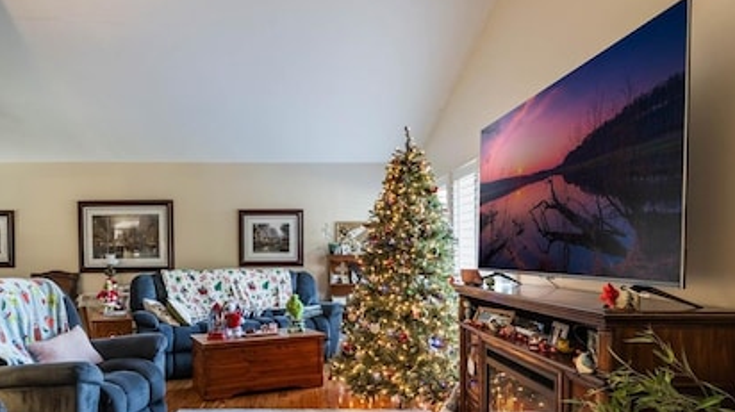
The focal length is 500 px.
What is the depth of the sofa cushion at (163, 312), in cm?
542.2
